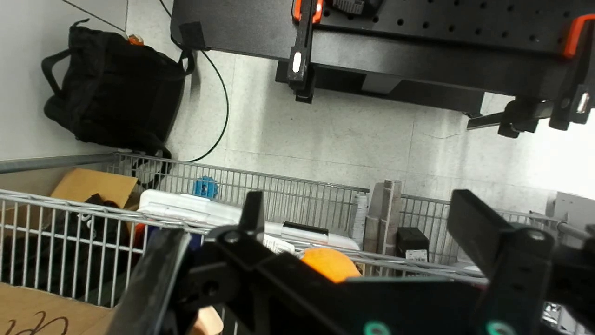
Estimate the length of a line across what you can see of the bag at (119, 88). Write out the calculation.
True size ≈ 41.9 cm
Endpoints: (42, 68), (179, 104)
Apparent size = √((179 − 42)² + (104 − 68)²) = 142 px
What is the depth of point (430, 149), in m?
1.08
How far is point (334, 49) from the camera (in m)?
0.36
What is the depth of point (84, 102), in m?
0.81
